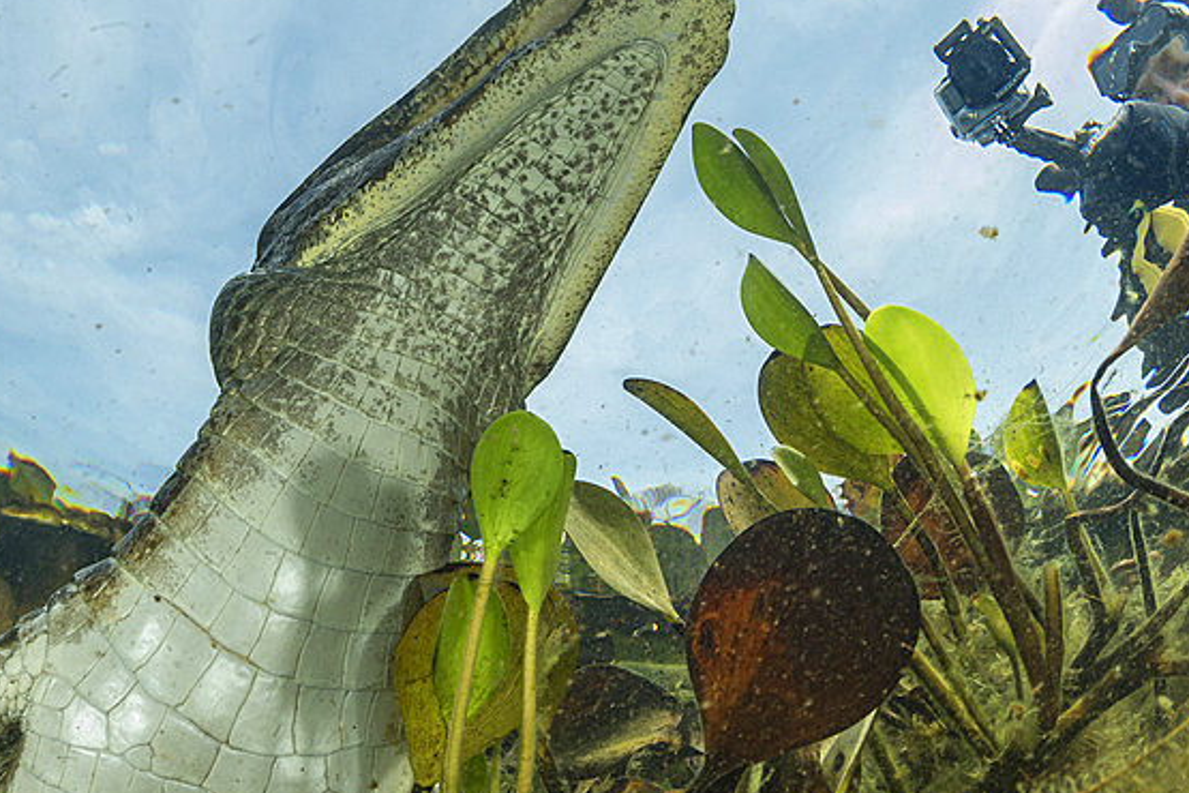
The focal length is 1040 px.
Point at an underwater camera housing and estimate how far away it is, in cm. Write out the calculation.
Position in the image: (1001, 101)
Opposite edges: (950, 31), (1072, 191)
Span in the image = √((1072 - 950)² + (191 - 31)²) = 201 px
True span ≈ 21.0 cm
Depth = focal length × true span / span in the image = 1040 × 21.0 / 201 = 108.7 cm
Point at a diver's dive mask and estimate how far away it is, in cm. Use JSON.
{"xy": [1157, 35], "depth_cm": 115.0}
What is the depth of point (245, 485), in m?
0.645
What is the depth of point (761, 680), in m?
0.474
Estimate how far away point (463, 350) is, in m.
0.677
